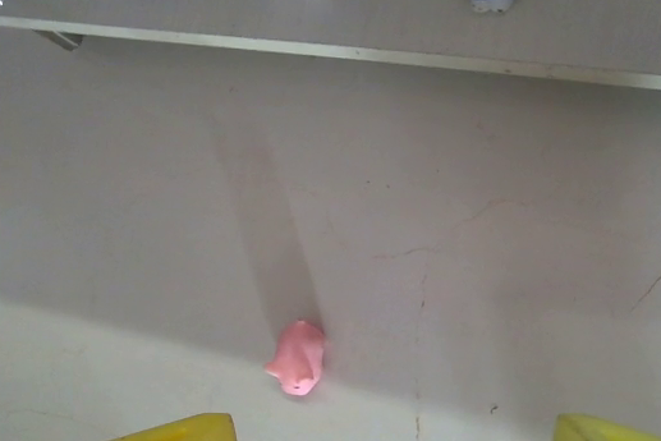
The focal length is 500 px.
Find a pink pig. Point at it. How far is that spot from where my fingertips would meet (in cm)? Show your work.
Where the fingertips would meet: pixel (394, 439), depth ~ 9.4 cm
Pink pig: pixel (301, 348), depth ~ 31.1 cm
Ahead = object depth - fingertip depth = 31.1 - 9.4 = 21.7 cm
Right of the fingertips ~ -5.5 cm
Down from the fingertips ~ 2.1 cm
Straight-line distance = sqrt(ahead**2 + right**2 + down**2) = sqrt(21.7**2 + (-5.5)**2 + 2.1**2) = 22.5 cm
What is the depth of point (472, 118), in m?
0.320
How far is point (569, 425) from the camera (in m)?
0.086
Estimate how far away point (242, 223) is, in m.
0.354
